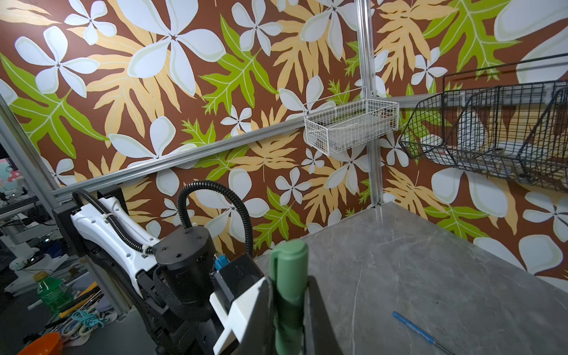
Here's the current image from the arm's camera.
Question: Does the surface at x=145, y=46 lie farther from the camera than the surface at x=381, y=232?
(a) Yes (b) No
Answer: (b) No

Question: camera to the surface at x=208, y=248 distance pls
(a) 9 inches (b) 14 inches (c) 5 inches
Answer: (a) 9 inches

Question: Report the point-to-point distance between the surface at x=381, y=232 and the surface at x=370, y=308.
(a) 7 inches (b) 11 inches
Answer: (b) 11 inches

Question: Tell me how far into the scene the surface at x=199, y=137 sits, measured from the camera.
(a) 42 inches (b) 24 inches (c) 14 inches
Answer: (b) 24 inches

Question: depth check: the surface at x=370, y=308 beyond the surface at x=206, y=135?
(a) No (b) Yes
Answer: (a) No

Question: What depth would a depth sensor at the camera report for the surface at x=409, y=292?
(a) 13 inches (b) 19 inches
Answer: (b) 19 inches

